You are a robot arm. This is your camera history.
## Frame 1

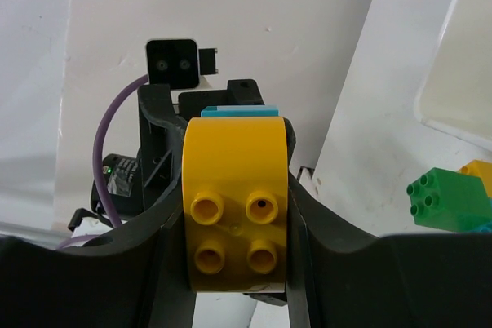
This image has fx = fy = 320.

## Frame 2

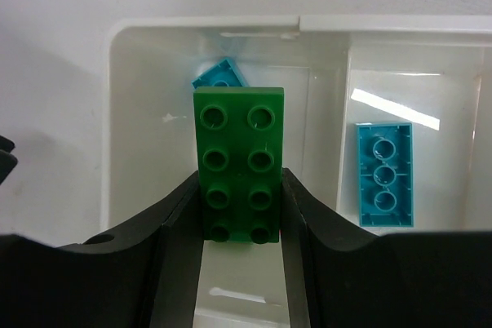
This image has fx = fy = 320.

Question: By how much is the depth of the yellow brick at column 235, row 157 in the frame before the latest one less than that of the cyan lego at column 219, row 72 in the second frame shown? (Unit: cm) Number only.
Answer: 12.4

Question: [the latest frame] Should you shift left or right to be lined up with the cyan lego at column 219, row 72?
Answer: left

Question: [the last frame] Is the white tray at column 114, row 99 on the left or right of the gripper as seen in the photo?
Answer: left

